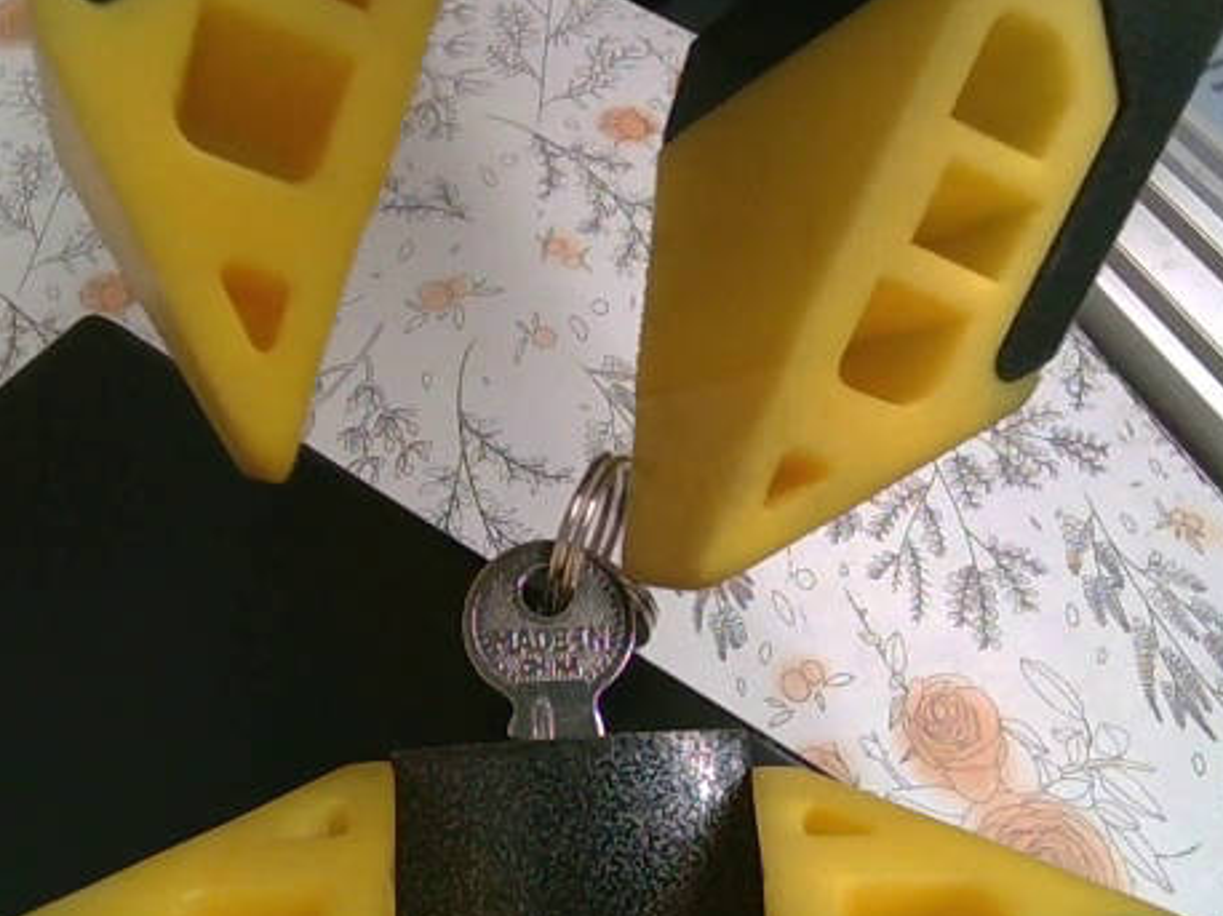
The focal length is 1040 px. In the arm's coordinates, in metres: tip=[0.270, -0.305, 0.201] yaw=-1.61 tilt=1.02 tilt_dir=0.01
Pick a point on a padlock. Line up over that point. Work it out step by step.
Padlock: at (564, 895)
Where the gripper would land: (579, 823)
Error right in the image ≈ -0.001 m
Error up in the image ≈ -0.008 m
Image right, in the arm's axes = (cos(yaw), sin(yaw)) = (cos(-1.61), sin(-1.61)) = (-0.039, -0.999)
Image up, in the arm's axes = (-sin(yaw), cos(yaw)) = (0.999, -0.039)
Move = error right × image right + error up × image up = -0.001 × (-0.039, -0.999) + (-0.008) × (0.999, -0.039) = (-0.008, 0.001) m
Goal = tip + move = (0.270, -0.305) + (-0.008, 0.001) = (0.262, -0.304) m
Distance to move = √((-0.008)² + 0.001²) = 0.008 m
Lined up already (within 0.02 m)? 0.008 < 0.02, so yes
